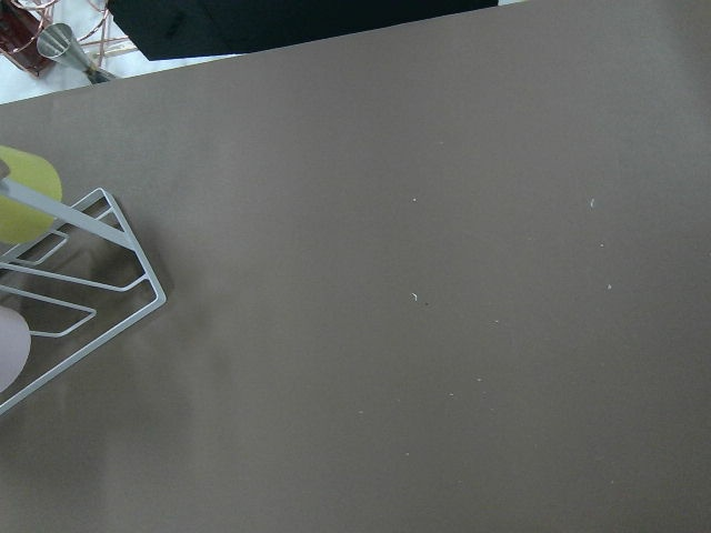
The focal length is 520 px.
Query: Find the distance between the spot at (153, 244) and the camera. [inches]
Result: Maybe 19.0 in.
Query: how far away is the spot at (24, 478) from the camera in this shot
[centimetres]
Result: The spot at (24, 478) sits about 45.4 cm away.
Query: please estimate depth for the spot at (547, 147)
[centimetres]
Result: About 44.3 cm.
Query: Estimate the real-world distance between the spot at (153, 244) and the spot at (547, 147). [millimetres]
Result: I'd say 364 mm.
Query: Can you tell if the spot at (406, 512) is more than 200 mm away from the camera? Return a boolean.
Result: true
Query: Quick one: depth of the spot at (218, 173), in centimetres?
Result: Close to 48.7 cm.
